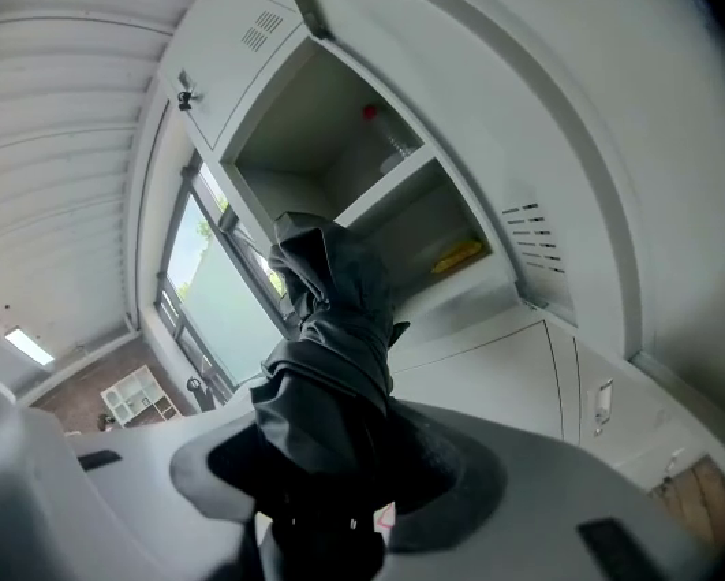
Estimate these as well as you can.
Say whether the open locker at <352, 177> sits closer to the lens than the spot at pixel <337, 276> does. Answer yes or no. -> no
camera to the spot at pixel <189, 362> distance pls
[inches] A rough figure will do. -> 97in
Measured from the camera, is the spot at pixel <295, 218> farther than the spot at pixel <482, 295>? Answer yes or no. -> no
What's the range from the camera to the spot at pixel <507, 393>, in inches? A rough figure will do. -> 9in
Is the spot at pixel <169, 200> nearer the camera than the spot at pixel <429, 350>, or is it the reverse? -> the spot at pixel <429, 350>
Let me check the distance from the spot at pixel <429, 350> to the open locker at <352, 177>. [inches] A rough figure will do. -> 20in
